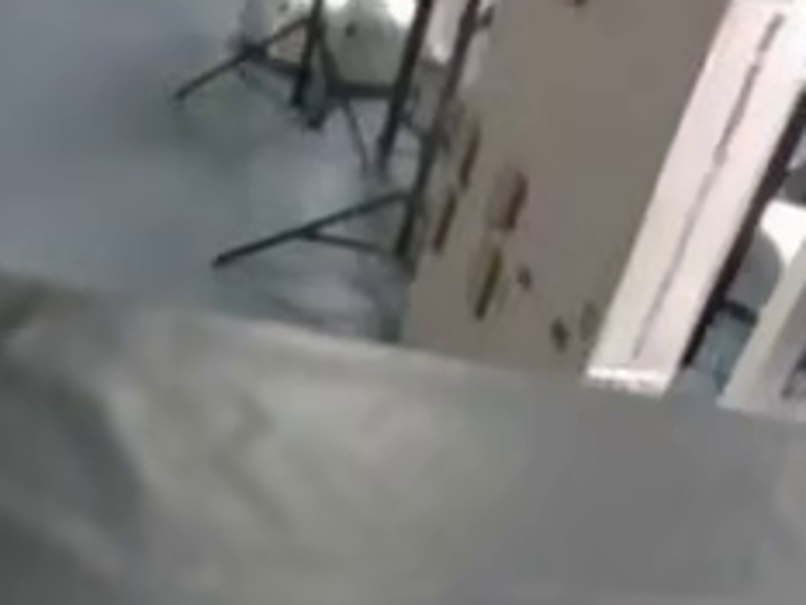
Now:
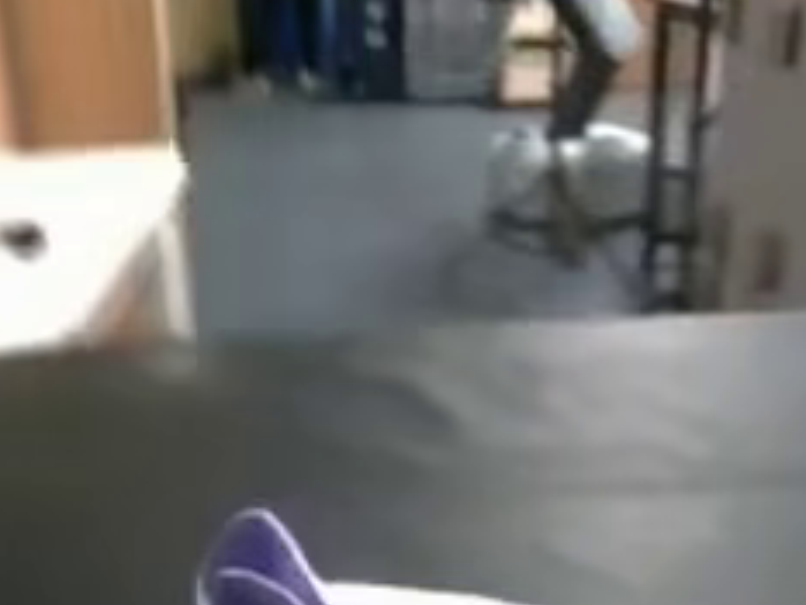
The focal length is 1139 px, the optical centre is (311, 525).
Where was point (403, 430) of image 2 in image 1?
[67, 484]
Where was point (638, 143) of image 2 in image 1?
[404, 10]
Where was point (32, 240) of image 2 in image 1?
out of view
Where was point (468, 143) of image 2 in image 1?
out of view
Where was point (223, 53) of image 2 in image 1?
out of view
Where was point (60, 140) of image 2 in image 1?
out of view
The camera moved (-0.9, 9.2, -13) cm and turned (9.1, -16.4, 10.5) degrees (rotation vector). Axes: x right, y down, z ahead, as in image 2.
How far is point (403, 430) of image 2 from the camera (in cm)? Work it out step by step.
In image 1: (67, 484)
Lens distortion: small
Without the rotation = (67, 484) rotated by (-9.1, 16.4, -10.5) degrees = (408, 680)
Disparity in y = 680 − 430 = 250 px
Pixels from centre = 680 − 525 = 155 px
Depth = (focal length × move down − pixels from centre × move ahead) ÷ disparity = (1139 × 9.2 − 155 × (-13)) ÷ 250 = (10478.8 − (-2015)) ÷ 250 = 12493.8 ÷ 250 = 50.0 cm
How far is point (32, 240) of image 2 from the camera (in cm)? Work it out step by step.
In image 1: out of view, so can't triangulate
Depth by eye ≈ 84.6 cm
